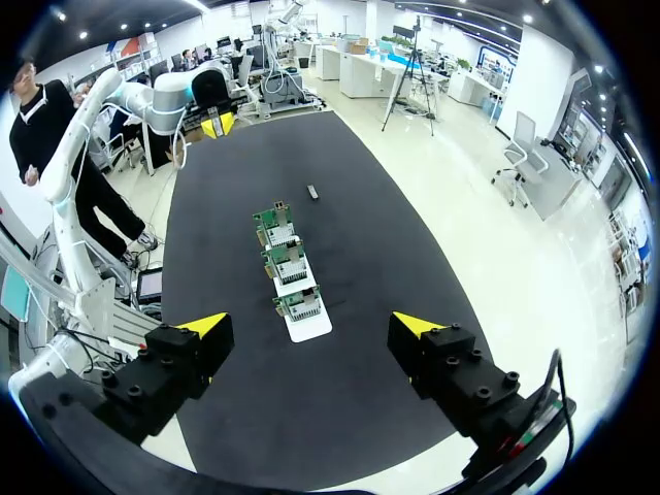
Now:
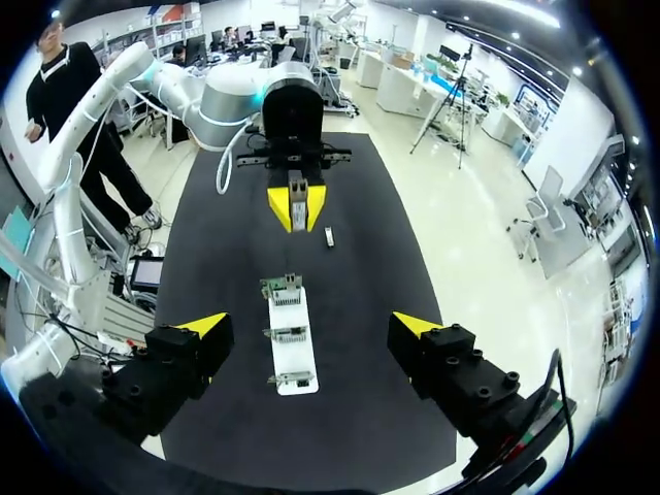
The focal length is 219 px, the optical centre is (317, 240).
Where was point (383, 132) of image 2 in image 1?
[352, 117]
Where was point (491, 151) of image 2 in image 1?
[461, 114]
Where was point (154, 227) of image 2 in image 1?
[150, 248]
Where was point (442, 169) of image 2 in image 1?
[417, 140]
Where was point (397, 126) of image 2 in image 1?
[365, 109]
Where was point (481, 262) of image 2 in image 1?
[473, 216]
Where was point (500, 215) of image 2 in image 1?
[483, 170]
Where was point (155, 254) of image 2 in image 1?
[154, 268]
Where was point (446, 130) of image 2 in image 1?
[412, 104]
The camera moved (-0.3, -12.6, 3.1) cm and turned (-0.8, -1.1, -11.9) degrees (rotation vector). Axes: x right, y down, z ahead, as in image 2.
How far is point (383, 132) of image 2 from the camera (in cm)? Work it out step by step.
In image 1: (352, 117)
Lens distortion: too large to triangulate
Depth ≈ 228.3 cm
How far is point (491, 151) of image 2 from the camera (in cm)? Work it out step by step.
In image 1: (461, 114)
Lens distortion: too large to triangulate
Depth ≈ 259.9 cm
